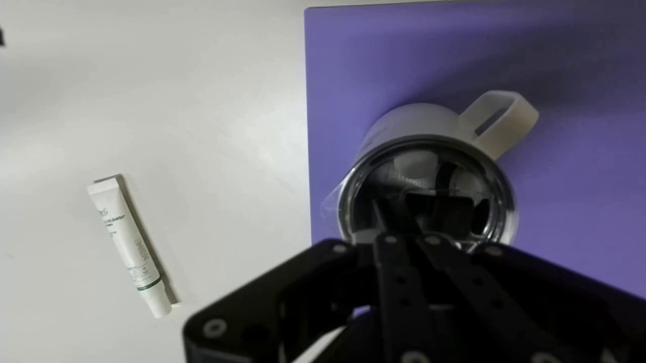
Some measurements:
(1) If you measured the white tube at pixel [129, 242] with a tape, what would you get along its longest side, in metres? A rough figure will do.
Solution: 0.14 metres
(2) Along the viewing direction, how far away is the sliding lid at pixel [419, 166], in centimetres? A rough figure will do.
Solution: 18 centimetres
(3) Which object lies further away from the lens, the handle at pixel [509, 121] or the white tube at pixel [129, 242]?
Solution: the white tube
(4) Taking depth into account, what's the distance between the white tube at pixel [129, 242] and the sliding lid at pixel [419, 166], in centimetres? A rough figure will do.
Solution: 28 centimetres
